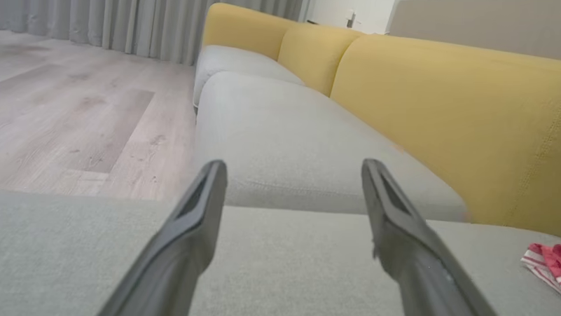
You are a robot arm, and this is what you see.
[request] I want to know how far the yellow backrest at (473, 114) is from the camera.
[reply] That's 820mm.
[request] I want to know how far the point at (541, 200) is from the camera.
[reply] That's 696mm.
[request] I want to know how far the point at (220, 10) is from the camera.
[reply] That's 2665mm.
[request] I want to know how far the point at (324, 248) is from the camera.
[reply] That's 367mm.
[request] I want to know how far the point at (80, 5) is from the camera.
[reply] That's 3128mm.
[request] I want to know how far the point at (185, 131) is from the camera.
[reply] That's 1688mm.
